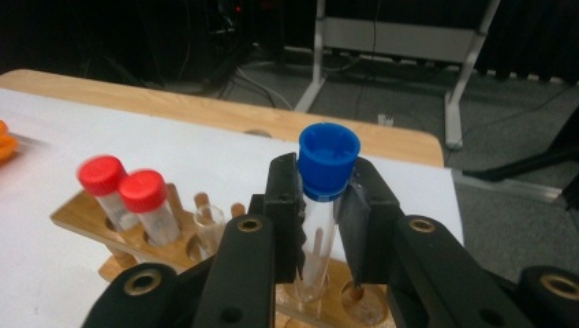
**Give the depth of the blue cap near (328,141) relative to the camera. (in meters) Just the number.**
0.085

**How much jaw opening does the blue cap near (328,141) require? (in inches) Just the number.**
0.6

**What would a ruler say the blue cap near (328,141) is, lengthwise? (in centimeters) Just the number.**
2.1

